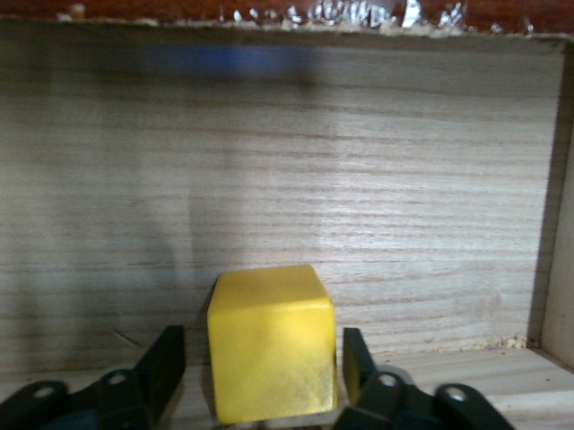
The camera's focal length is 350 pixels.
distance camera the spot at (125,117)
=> 16.0 centimetres
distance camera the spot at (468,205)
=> 18.5 centimetres
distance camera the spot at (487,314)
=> 19.7 centimetres
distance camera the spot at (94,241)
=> 16.7 centimetres
